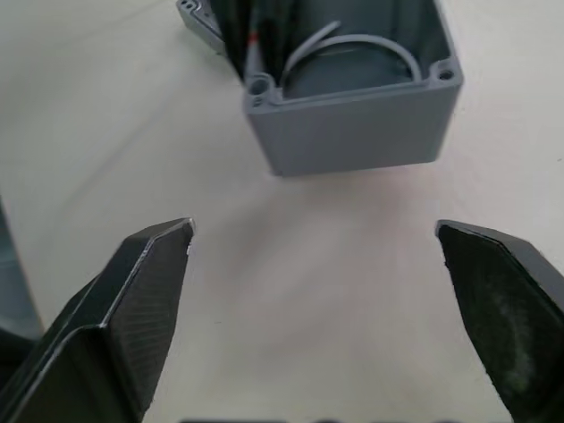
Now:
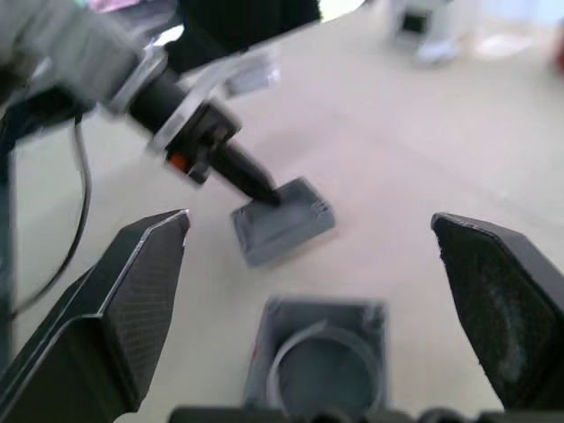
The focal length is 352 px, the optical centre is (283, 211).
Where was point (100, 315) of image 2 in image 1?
on the gripper
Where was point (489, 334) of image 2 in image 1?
on the gripper
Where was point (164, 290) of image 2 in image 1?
on the gripper
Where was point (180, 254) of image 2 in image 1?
on the gripper
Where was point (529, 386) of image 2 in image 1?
on the gripper
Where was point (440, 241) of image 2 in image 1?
on the gripper
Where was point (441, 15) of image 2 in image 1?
out of view
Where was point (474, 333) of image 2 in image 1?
on the gripper
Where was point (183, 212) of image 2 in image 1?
on the gripper
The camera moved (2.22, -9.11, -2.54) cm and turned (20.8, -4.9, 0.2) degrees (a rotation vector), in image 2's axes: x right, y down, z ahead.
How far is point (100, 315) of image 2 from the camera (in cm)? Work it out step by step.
In image 1: it moves with the camera, so can't triangulate
Depth by eye: about 5.8 cm
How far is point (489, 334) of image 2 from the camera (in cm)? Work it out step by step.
In image 1: it moves with the camera, so can't triangulate
Depth by eye: about 7.4 cm
